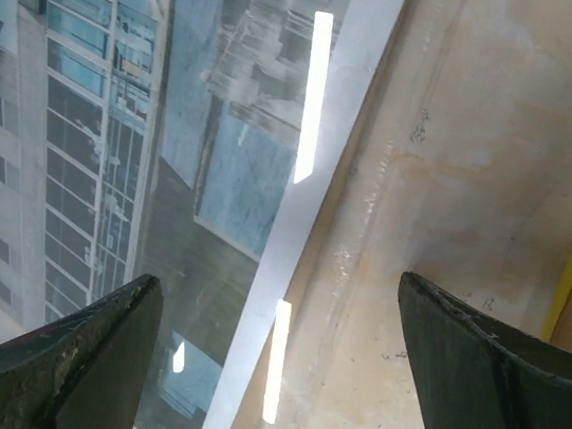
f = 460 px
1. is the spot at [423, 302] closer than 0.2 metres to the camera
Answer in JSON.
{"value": true}
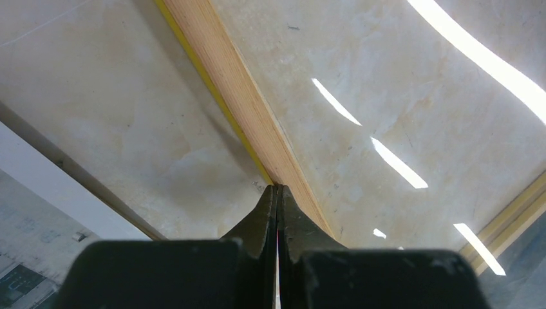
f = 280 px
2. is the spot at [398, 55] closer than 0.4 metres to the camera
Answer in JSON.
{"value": true}
